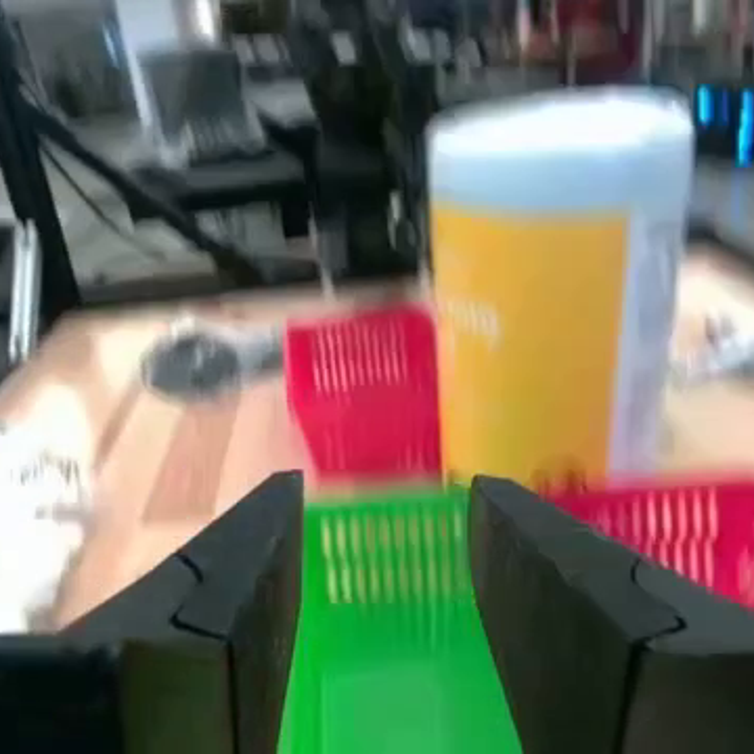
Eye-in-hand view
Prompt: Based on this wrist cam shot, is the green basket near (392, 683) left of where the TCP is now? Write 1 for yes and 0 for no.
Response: 0

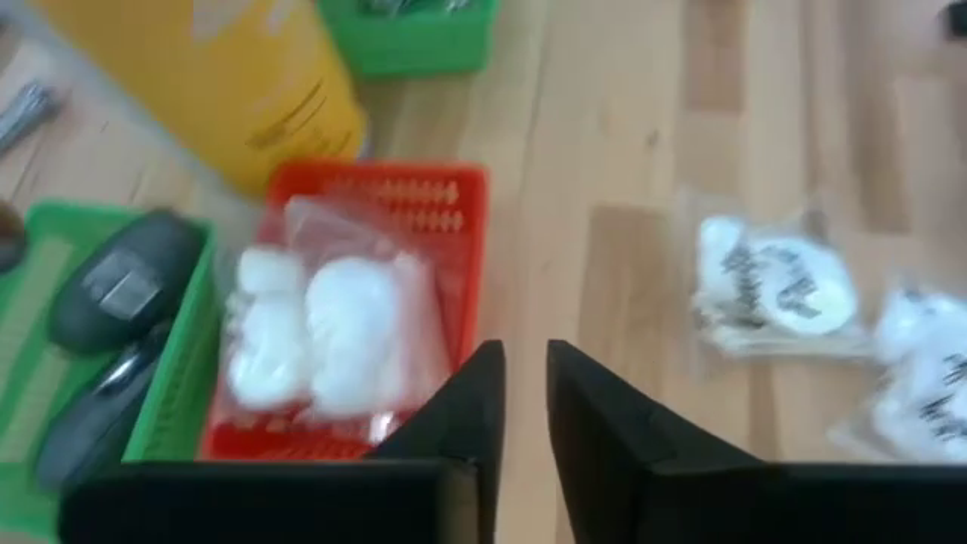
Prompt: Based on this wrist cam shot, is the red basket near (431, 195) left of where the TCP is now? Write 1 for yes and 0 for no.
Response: 1

